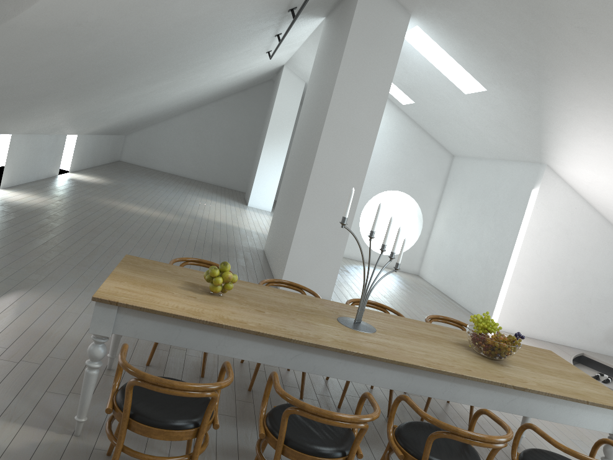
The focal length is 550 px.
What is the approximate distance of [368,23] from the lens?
679cm

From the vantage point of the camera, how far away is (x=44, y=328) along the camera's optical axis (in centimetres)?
419

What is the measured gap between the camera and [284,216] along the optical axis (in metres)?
8.33

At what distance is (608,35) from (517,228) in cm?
432

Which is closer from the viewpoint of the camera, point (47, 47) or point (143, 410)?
point (143, 410)

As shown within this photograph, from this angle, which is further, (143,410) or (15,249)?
(15,249)

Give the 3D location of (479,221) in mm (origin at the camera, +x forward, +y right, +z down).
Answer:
(9724, 3060, -155)

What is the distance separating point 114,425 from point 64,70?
13.2ft

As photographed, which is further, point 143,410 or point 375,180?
point 375,180

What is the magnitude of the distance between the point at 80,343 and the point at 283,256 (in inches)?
146

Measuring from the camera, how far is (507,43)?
229 inches

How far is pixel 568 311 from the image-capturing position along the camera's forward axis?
28.3ft

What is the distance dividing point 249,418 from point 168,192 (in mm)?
11042

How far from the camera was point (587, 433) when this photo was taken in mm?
5134

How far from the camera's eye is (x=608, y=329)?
880 centimetres

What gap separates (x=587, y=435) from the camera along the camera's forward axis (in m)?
5.09

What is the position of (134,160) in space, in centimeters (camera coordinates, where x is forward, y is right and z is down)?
(1913, -602, -243)

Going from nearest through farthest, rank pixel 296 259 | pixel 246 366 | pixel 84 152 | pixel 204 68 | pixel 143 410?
pixel 143 410
pixel 246 366
pixel 296 259
pixel 204 68
pixel 84 152

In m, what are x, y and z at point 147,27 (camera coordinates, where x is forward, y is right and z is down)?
(5.27, -1.54, -1.96)

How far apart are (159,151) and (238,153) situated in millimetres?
2748

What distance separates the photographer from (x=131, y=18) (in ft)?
15.6

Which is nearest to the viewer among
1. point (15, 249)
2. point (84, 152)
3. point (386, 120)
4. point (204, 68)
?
point (15, 249)

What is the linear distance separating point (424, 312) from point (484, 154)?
3.34m
